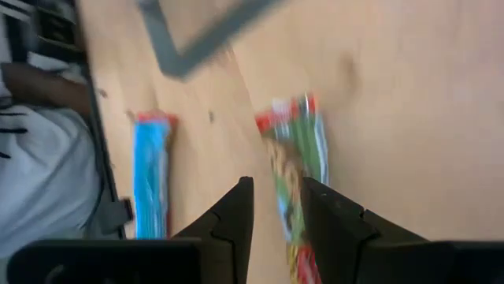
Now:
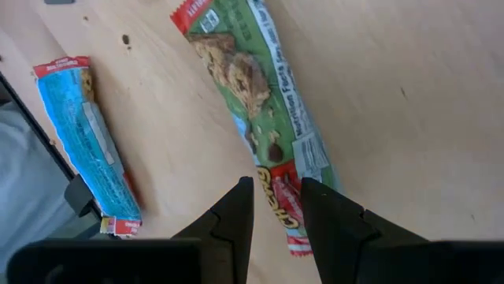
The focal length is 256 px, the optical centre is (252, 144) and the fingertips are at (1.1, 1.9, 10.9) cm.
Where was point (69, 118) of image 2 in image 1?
[146, 156]
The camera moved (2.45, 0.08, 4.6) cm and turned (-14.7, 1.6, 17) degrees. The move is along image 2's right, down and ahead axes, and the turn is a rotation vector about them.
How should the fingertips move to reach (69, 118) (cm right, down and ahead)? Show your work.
Match in image 1: (146, 156)
Lens distortion: small
Corrected for the turn = (146, 156) rotated by (14.7, -1.6, -17) degrees = (136, 123)
Disparity in x = 136 - 69 = 67 px
Pixels from centre = 136 - 252 = -116 px
Depth = (focal length · move right - pixels from centre · move ahead) / disparity = (256 · 2.45 - (-116) · 4.6) / 67 = (627.2 - (-533.6)) / 67 = 1160.8 / 67 = 17.3 cm
Right of the camera = (x - centre x) · depth / focal length = (69 - 252) · 17.3 / 256 = -12.4 cm
Down from the camera = (y - centre y) · depth / focal length = (118 - 144) · 17.3 / 256 = -1.8 cm
Offset = (right, down, depth) - fingertips = (-12.4, -1.8, 17.3) - (1.1, 1.9, 10.9) = (-13.5, -3.7, 6.4) cm
Between the fingers? no
